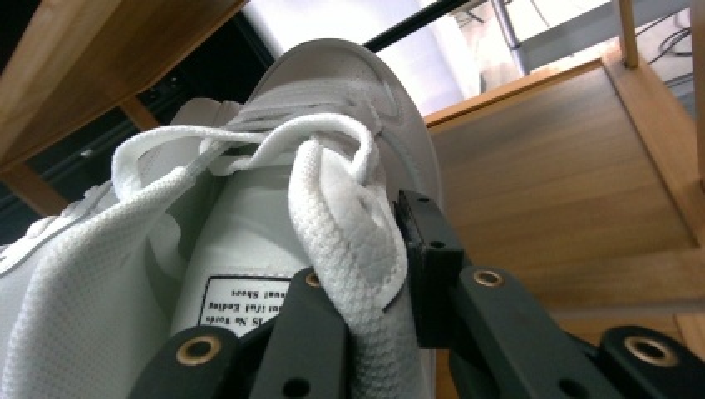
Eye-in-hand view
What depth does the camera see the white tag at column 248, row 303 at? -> Roughly 9.6cm.
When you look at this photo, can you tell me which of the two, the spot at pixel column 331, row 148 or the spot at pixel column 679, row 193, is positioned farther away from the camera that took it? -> The spot at pixel column 679, row 193.
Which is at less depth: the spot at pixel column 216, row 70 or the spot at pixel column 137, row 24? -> The spot at pixel column 137, row 24.
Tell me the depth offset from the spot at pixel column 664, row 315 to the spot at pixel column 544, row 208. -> Roughly 6.4cm.
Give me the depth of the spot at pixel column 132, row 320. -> Roughly 9.3cm.
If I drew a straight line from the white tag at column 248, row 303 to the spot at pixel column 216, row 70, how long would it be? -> Roughly 163.8cm.
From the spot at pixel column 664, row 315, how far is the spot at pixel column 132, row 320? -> Roughly 16.4cm.
